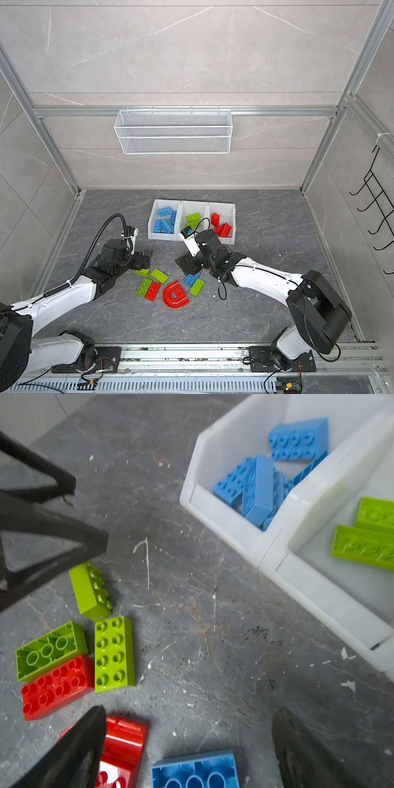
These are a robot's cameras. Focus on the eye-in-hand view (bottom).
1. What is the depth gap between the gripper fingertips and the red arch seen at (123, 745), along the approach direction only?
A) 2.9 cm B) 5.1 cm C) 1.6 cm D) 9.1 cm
B) 5.1 cm
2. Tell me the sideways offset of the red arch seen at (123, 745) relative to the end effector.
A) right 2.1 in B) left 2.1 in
B) left 2.1 in
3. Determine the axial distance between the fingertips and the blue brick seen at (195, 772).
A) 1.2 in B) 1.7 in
A) 1.2 in
